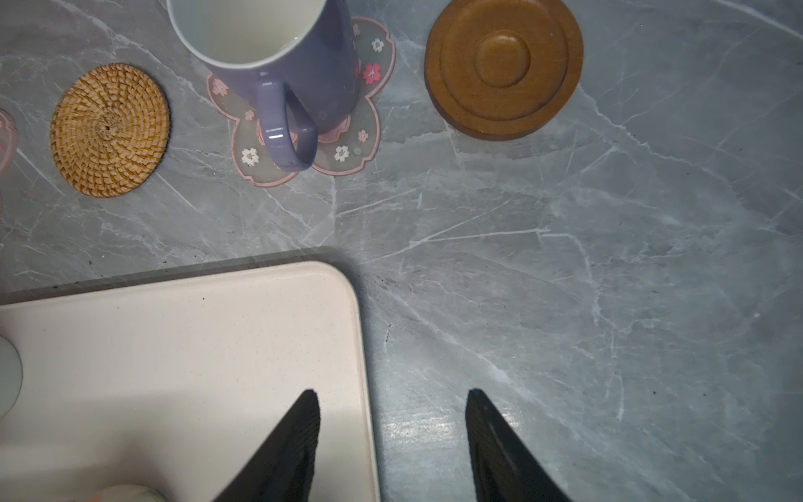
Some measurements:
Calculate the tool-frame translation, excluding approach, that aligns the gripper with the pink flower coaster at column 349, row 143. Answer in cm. In gripper coordinates, pointing the fingers straight at the pink flower coaster at column 349, row 143 calls for a shift of 3.0 cm to the left and 5.4 cm up.
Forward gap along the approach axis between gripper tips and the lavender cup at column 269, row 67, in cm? It's 9.6 cm.
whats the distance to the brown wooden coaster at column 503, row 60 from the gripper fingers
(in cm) Estimated at 22.7 cm.
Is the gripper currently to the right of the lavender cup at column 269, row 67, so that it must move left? yes
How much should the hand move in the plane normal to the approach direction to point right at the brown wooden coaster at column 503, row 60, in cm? To line the gripper up with the brown wooden coaster at column 503, row 60 in its own frame, it should move 8.6 cm to the right and 10.7 cm up.
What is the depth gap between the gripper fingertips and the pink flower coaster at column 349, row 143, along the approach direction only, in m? Roughly 0.166 m.
